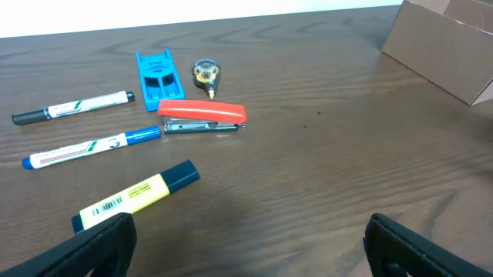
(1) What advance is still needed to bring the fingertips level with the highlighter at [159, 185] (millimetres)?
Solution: About 126 millimetres
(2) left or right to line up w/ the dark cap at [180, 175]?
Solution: Left
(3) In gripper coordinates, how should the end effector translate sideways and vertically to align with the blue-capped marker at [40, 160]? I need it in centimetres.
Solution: Left: 21.8 centimetres / down: 6.3 centimetres
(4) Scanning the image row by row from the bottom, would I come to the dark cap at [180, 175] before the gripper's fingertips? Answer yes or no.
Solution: No
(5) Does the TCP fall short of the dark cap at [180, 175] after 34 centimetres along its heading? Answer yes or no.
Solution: No
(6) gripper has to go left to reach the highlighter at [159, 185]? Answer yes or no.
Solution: Yes
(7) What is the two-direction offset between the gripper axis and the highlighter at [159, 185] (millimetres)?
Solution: Left: 85 millimetres / down: 76 millimetres
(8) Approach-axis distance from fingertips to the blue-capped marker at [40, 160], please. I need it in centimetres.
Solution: About 15.2 centimetres
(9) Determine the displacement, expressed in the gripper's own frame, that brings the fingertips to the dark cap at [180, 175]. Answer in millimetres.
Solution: Left: 68 millimetres / down: 72 millimetres / forward: 139 millimetres
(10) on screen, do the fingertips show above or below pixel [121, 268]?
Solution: Above
